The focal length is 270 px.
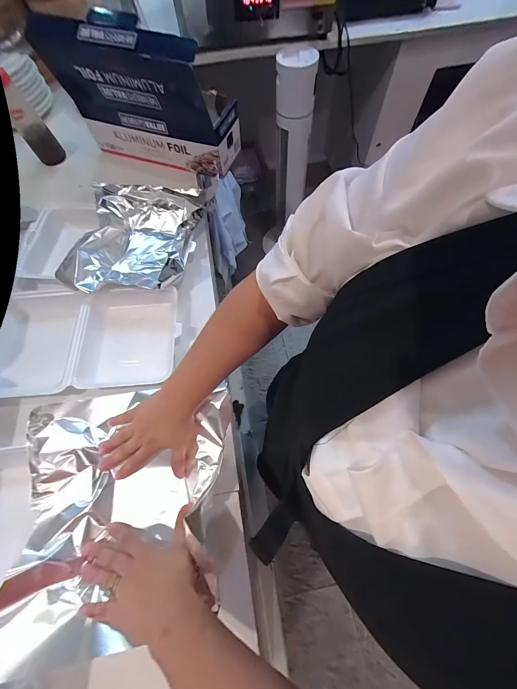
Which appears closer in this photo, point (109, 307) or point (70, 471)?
point (70, 471)

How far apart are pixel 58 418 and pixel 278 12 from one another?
117.7cm

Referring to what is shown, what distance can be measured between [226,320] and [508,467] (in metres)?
0.251

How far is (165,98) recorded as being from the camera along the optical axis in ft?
1.593

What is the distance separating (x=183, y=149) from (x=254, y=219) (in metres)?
1.035

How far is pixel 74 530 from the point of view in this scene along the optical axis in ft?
1.177

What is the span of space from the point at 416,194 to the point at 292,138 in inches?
41.87

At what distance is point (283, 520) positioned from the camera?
271 mm

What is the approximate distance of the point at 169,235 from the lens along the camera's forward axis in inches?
22.51

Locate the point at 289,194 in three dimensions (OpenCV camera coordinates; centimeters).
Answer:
(14.9, -71.0, 125.6)

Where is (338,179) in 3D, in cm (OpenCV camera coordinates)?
(6.2, -12.8, 20.5)

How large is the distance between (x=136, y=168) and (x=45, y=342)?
440 millimetres

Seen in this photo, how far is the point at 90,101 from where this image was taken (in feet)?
1.821

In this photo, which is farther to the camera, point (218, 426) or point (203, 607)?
point (218, 426)

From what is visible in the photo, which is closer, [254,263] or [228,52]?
[228,52]

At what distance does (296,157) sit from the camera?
107.3 cm

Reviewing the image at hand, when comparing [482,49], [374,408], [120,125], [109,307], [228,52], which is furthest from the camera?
[482,49]

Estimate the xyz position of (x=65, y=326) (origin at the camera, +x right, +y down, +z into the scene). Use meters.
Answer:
(-0.348, -0.035, 0.502)

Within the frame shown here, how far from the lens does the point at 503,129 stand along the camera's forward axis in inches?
4.75

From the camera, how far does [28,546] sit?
0.332 meters

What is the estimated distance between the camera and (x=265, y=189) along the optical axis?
60.22 inches

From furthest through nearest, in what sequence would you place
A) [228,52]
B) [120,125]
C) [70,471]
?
[228,52] → [120,125] → [70,471]

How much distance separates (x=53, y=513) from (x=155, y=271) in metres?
0.403
